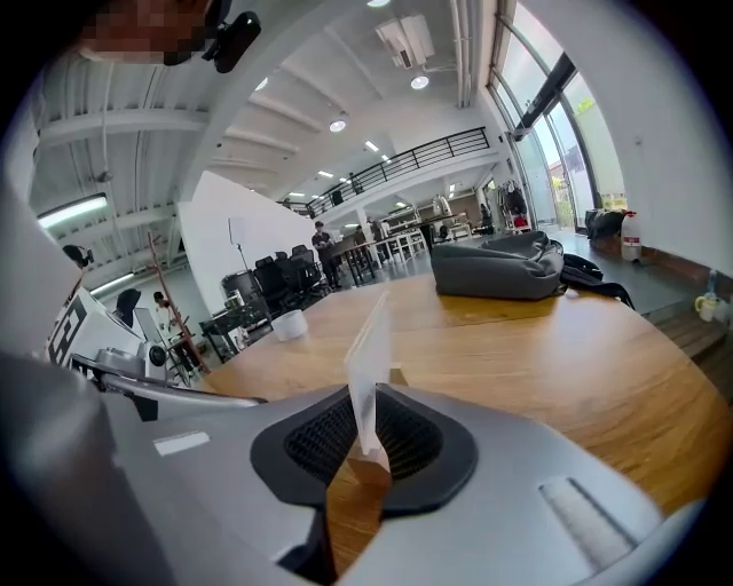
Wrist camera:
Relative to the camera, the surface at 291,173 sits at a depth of 15.9 feet.
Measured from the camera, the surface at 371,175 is 17.3 feet away.
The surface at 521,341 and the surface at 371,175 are 21.8 feet apart.
